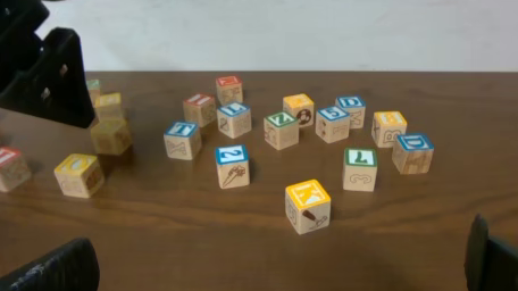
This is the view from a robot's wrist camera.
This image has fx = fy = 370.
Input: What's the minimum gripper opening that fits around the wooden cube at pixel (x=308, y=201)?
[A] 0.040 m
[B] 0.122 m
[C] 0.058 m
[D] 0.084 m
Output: [A]
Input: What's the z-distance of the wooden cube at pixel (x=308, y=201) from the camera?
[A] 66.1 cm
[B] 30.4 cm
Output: [B]
